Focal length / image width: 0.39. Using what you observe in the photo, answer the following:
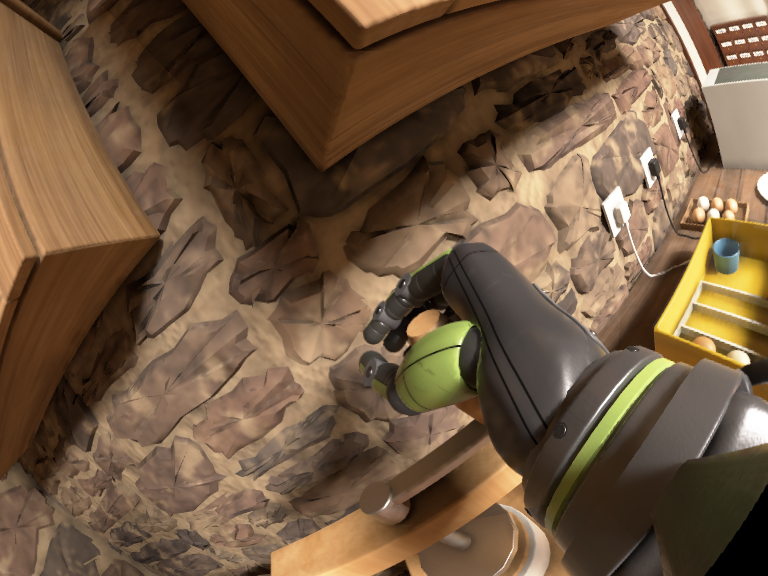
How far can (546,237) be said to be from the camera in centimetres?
47.0

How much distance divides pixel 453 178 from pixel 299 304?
279mm

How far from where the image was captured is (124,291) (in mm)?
332

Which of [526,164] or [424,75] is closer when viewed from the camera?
[424,75]

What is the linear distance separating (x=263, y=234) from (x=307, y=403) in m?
0.262

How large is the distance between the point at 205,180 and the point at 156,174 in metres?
0.076

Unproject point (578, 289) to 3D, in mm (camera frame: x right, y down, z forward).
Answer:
(394, 3, 525)

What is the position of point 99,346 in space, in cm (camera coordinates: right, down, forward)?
(-46.6, 9.6, 33.1)

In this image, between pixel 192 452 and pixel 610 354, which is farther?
pixel 192 452

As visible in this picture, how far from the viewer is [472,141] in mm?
409

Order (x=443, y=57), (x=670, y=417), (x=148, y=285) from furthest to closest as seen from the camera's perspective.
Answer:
(x=148, y=285) → (x=443, y=57) → (x=670, y=417)

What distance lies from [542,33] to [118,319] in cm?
69.6

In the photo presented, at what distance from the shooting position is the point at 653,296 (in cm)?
50.3

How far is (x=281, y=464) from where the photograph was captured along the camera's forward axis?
0.451 metres

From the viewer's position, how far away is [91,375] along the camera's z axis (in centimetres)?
32.6

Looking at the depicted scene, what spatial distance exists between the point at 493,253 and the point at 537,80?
1.730ft

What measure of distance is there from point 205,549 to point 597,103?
4.561 ft

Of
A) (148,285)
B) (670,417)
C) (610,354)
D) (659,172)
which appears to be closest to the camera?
(670,417)

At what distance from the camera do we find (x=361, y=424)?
18.48 inches

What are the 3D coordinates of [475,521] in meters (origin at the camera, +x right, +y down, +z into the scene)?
(0.086, 0.218, 0.214)

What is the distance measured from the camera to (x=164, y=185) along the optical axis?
1.027ft

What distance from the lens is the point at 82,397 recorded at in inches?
12.86

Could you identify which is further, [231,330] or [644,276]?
[644,276]
